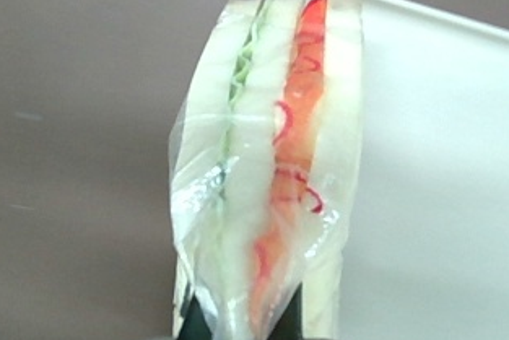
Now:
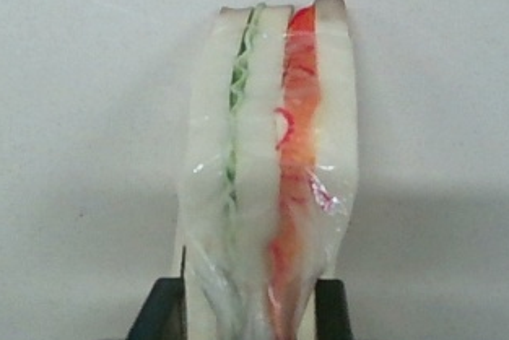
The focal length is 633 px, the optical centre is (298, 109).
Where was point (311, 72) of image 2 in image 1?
moved
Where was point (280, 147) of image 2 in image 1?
moved
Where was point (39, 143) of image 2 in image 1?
[458, 268]
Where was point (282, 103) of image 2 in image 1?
moved
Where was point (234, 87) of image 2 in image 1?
moved
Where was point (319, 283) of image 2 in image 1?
on the gripper
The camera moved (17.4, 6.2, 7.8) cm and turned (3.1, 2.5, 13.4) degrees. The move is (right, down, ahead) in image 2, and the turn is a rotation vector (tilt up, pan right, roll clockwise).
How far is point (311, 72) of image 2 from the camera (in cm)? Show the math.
Match in image 1: it moved, so can't triangulate
Depth by eye ≈ 17.6 cm
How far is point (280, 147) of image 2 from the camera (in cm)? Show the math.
Match in image 1: it moved, so can't triangulate
Depth by eye ≈ 16.3 cm
